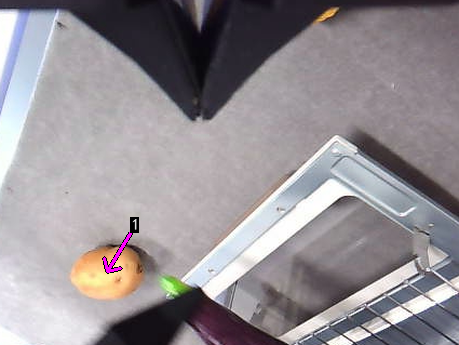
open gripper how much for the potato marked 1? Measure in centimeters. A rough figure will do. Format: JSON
{"result_cm": 6}
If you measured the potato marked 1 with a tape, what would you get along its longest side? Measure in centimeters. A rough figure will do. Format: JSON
{"result_cm": 9}
